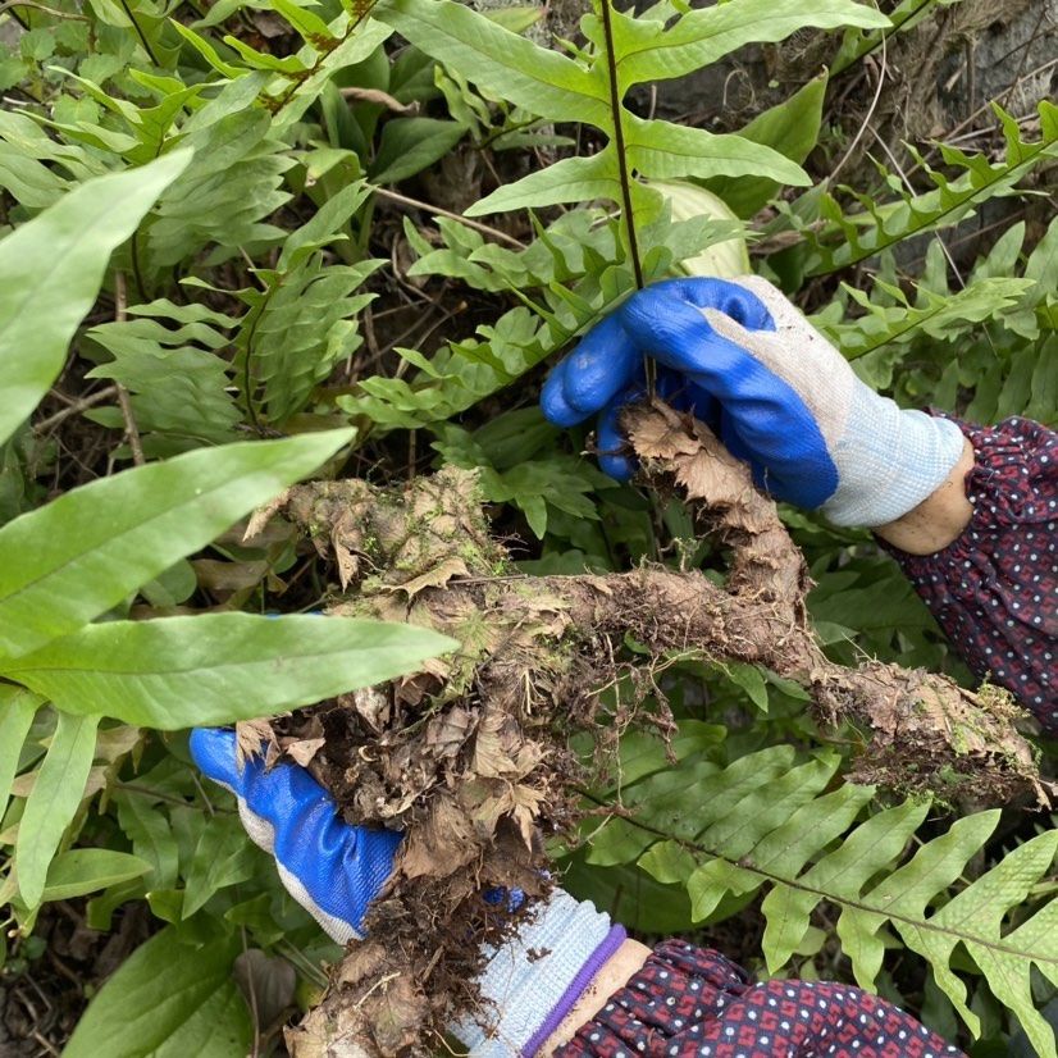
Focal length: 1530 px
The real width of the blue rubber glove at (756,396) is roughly 0.08 m.
